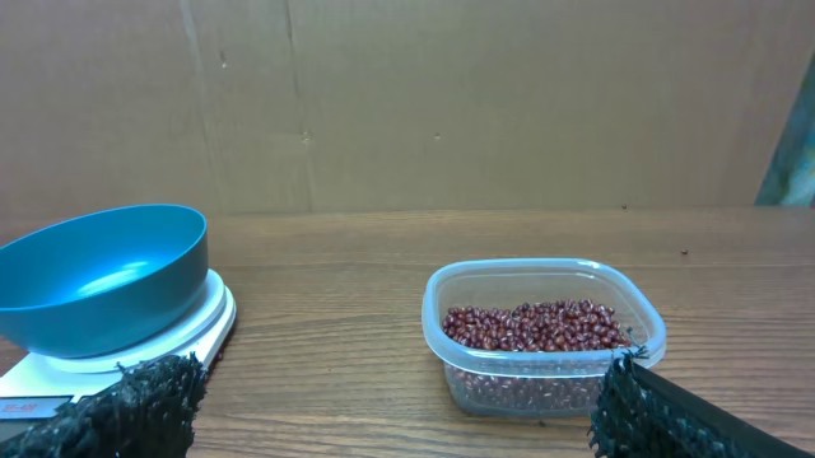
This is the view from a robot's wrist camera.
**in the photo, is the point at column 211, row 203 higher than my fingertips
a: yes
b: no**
a

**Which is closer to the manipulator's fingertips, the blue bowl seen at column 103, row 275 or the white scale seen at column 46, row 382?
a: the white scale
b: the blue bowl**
a

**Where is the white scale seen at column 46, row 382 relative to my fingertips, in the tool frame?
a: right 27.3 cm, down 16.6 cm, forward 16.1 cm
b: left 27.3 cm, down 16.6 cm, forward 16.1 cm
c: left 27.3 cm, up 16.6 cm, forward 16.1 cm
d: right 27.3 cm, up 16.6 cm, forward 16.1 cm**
b

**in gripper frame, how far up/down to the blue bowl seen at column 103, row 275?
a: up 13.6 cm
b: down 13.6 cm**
b

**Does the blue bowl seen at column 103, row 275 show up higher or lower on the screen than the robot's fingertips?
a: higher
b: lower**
a

